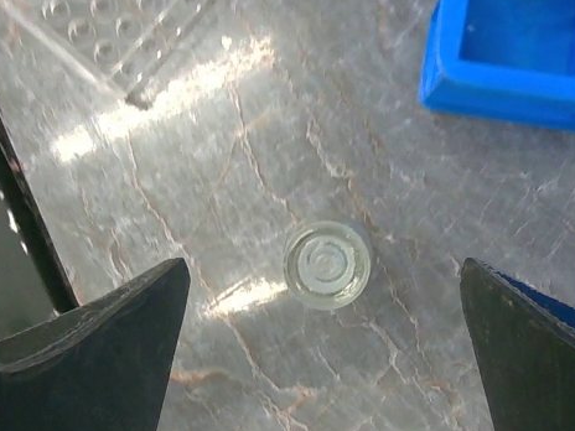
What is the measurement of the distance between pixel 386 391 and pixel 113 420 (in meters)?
0.225

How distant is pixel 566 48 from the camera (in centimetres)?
27.5

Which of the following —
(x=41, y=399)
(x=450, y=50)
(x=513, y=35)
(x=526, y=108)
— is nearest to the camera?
(x=41, y=399)

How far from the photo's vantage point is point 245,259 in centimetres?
30.3

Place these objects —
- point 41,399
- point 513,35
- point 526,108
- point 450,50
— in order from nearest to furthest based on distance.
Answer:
1. point 41,399
2. point 450,50
3. point 526,108
4. point 513,35

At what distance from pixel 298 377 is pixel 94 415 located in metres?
0.219

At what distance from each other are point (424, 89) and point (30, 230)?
26.0cm

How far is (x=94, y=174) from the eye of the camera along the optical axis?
1.024 ft

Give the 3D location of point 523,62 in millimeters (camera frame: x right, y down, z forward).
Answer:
(142, -92, 278)

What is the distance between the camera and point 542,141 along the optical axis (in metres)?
0.282

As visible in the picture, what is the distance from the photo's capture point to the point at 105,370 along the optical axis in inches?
3.97

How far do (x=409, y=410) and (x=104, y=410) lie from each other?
239 mm

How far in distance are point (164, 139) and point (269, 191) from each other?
0.240ft

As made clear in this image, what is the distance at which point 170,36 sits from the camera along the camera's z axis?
0.995 ft

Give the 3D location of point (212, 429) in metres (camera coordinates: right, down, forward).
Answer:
(-0.046, 0.133, 0.308)

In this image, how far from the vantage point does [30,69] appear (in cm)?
31.5

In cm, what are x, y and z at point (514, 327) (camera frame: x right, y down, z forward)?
(5.1, 2.5, 10.5)

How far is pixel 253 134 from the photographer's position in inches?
11.85

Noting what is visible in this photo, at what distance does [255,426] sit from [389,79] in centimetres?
23.0

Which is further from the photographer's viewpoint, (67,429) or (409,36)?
(409,36)

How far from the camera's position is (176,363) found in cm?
31.0

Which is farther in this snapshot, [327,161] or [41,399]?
[327,161]

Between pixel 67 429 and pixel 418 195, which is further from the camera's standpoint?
pixel 418 195
